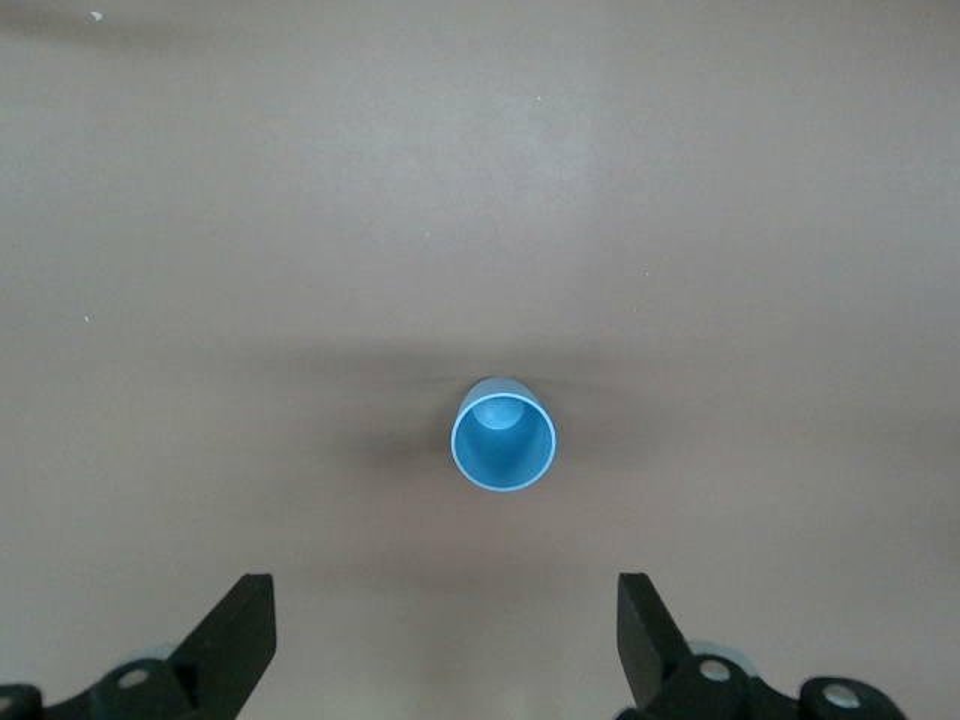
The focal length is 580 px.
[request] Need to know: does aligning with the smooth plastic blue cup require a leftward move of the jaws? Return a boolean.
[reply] false
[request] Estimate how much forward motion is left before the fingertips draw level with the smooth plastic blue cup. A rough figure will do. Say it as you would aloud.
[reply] thirty-seven centimetres
